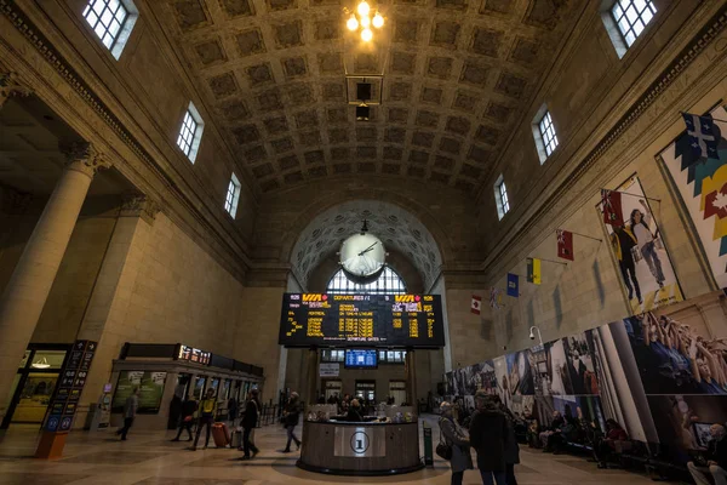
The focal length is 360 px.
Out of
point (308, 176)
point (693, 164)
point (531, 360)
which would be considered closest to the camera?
point (693, 164)

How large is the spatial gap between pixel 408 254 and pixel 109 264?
81.1 ft

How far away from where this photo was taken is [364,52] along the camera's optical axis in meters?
17.4

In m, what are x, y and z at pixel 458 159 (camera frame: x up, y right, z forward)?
(5.42, 6.21, 23.47)

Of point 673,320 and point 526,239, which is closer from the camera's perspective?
point 673,320

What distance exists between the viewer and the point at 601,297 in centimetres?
1214

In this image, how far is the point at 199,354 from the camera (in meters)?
14.6

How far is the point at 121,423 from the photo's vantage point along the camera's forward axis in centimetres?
1201

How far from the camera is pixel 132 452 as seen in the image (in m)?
8.27

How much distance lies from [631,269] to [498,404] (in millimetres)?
5855

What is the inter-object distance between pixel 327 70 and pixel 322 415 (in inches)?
638

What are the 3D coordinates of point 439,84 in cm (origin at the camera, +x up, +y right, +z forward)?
(827, 396, 1878)

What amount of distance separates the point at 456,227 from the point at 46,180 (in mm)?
22404

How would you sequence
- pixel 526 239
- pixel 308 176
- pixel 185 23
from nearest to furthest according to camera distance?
pixel 185 23
pixel 526 239
pixel 308 176

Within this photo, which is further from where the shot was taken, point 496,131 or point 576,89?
point 496,131

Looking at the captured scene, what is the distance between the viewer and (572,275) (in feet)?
45.5

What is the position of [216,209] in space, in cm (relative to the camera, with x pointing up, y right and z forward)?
(183, -809, 1975)

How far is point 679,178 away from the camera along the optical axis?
30.2 ft

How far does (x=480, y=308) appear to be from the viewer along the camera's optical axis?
22406 mm

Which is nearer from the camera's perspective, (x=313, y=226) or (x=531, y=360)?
(x=531, y=360)

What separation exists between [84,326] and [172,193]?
644 centimetres

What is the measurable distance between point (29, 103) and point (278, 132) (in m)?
12.9

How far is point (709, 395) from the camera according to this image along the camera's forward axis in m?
6.24
